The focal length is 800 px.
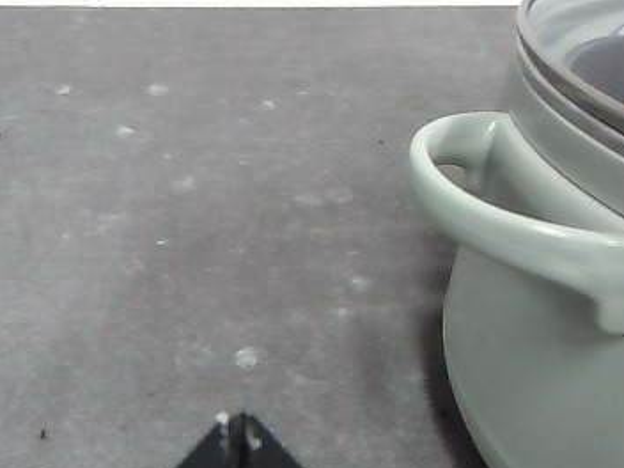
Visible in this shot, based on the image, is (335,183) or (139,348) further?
(335,183)

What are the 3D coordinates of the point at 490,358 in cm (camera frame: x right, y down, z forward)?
(5.2, 3.7, 24.1)

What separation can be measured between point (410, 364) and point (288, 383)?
0.05m

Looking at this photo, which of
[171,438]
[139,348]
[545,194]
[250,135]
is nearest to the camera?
[545,194]

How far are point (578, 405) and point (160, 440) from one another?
14.6 centimetres

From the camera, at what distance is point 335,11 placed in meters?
0.73

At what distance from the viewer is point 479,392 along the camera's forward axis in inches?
9.76

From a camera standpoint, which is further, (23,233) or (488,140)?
(23,233)

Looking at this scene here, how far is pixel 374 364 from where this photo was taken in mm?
327

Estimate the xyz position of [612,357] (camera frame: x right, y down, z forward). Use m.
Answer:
(0.071, 0.030, 0.198)

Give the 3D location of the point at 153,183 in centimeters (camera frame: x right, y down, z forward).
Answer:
(-8.9, -2.9, 45.0)

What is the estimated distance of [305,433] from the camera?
293mm

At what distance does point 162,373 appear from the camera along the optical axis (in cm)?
31.6

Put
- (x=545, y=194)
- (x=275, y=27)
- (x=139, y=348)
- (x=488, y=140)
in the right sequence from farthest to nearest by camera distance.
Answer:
(x=275, y=27), (x=139, y=348), (x=488, y=140), (x=545, y=194)

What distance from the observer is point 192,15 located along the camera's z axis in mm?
711

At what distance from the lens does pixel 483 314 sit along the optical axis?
0.25 meters

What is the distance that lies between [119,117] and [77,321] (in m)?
0.22

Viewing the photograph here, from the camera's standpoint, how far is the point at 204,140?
501 millimetres

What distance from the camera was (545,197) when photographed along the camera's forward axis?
206 mm

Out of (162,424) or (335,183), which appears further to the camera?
(335,183)

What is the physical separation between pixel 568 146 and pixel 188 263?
219 mm

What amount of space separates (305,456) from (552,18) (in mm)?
168

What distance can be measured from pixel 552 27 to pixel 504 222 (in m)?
0.11
